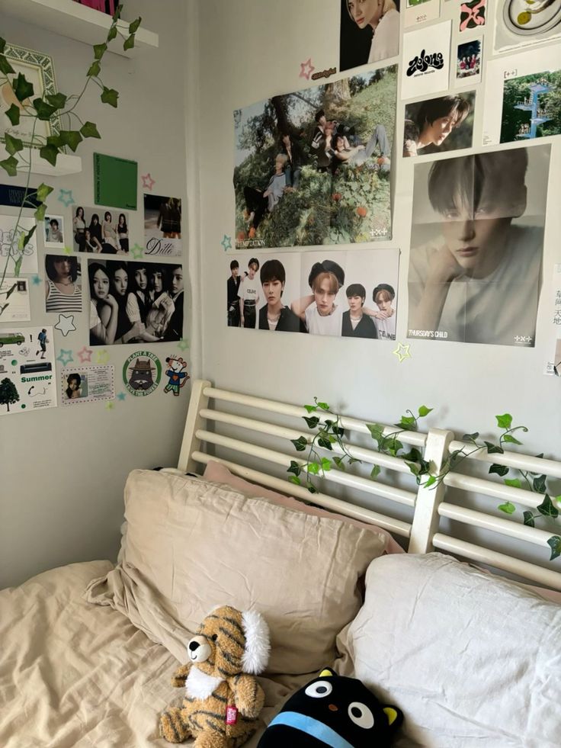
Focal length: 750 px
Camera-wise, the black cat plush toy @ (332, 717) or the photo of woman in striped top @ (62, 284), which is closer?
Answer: The black cat plush toy
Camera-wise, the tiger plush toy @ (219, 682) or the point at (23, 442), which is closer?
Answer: The tiger plush toy @ (219, 682)
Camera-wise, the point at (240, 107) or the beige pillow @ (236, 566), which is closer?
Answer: The beige pillow @ (236, 566)
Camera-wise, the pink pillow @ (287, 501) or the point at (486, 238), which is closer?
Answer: The point at (486, 238)
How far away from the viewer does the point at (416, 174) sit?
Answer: 1.90 meters
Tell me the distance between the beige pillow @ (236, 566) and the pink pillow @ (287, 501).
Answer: 0.29 meters
